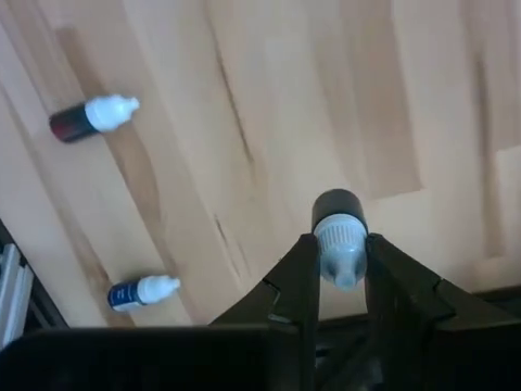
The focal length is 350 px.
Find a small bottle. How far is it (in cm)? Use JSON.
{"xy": [97, 115], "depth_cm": 19.0}
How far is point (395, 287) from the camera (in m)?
0.07
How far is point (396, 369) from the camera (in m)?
0.08
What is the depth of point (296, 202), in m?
0.22
